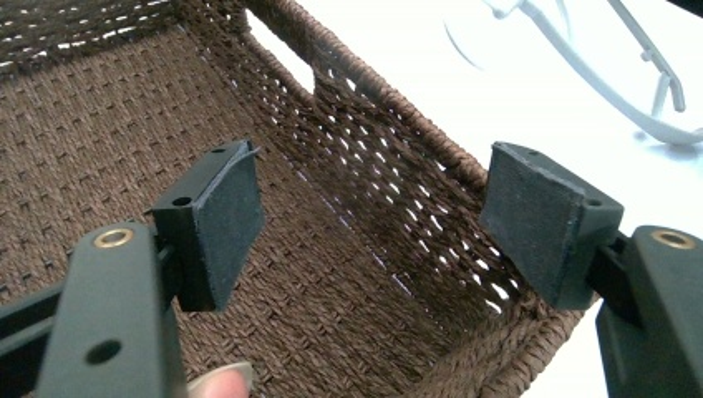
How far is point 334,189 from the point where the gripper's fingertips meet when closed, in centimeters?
13.5

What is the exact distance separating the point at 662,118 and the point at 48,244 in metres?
0.525

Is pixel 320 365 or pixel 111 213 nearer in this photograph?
pixel 320 365

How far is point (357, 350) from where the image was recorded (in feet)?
0.676

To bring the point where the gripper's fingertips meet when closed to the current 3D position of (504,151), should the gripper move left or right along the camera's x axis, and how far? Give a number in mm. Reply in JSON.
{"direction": "right", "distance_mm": 38}

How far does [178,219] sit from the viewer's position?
7.6 cm

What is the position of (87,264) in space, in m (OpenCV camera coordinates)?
(-0.049, 0.012, 0.066)

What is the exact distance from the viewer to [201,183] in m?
0.084

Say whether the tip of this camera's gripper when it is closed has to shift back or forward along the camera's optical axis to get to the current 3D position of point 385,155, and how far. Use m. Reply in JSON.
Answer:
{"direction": "forward", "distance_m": 0.066}

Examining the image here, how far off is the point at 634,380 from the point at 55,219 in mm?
287

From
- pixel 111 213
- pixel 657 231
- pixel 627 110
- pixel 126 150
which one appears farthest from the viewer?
pixel 627 110

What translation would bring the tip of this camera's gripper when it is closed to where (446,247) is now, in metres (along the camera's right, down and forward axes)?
(0.040, 0.028, 0.062)

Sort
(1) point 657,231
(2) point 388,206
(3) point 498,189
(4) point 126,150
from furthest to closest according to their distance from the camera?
1. (4) point 126,150
2. (2) point 388,206
3. (3) point 498,189
4. (1) point 657,231

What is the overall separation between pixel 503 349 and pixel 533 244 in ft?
0.160

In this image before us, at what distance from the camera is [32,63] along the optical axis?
0.288 metres

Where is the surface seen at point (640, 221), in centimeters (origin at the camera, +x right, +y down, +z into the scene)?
(23.1, 1.8, 28.5)

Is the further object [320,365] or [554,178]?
[320,365]

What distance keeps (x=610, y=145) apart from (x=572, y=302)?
316 millimetres

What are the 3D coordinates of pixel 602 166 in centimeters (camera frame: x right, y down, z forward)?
(21.9, -2.9, 31.2)

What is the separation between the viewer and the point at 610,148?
1.068 ft

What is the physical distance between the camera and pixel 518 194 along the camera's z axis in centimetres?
9.6

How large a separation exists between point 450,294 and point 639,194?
226mm

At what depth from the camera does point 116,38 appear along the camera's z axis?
314mm

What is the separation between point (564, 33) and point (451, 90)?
0.192 meters

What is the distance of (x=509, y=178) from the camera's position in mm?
100

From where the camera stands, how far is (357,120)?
7.05 inches

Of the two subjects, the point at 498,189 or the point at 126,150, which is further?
the point at 126,150
